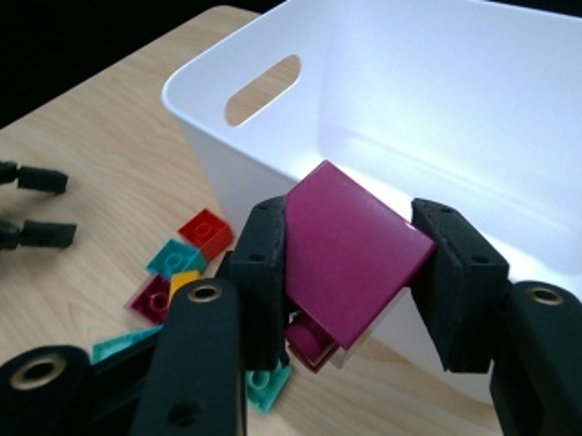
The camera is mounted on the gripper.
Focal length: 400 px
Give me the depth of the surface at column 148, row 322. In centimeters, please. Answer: Estimated at 29.1 centimeters.
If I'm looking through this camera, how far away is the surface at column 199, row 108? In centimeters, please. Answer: Its depth is about 26.4 centimeters.
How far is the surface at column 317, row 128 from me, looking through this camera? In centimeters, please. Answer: 36.9 centimeters from the camera.
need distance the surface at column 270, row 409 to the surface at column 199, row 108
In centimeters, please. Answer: It comes to 20.0 centimeters.
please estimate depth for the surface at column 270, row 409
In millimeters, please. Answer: Somewhere near 252 millimeters.
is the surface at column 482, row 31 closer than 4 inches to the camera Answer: No.
